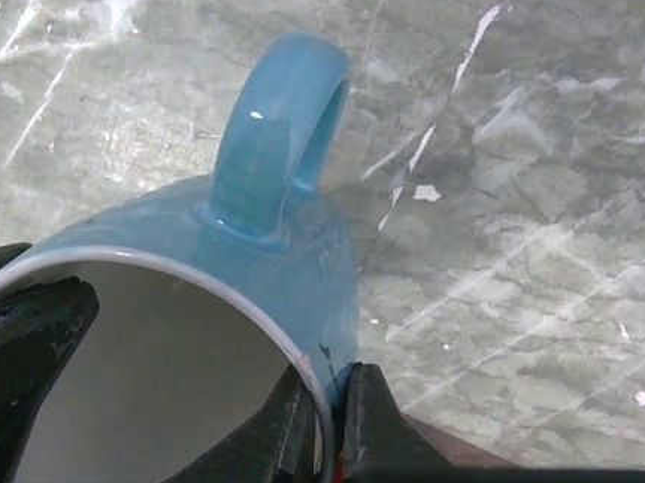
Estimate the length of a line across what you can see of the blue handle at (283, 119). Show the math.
Real size: about 4.0 cm
Opposite edges: (245, 235), (311, 35)
Apparent size = sqrt((311 - 245)^2 + (235 - 35)^2) = 211 px
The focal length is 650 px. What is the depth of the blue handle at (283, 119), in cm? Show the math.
Distance = focal length * real size / apparent size = 650 * 4.0 / 211 = 12.3 cm
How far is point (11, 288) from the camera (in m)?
0.127
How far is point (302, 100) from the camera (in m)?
0.115
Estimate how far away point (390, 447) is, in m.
0.090
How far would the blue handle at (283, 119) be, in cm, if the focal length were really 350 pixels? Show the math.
Distance = focal length * real size / apparent size = 350 * 4.0 / 211 = 6.6 cm
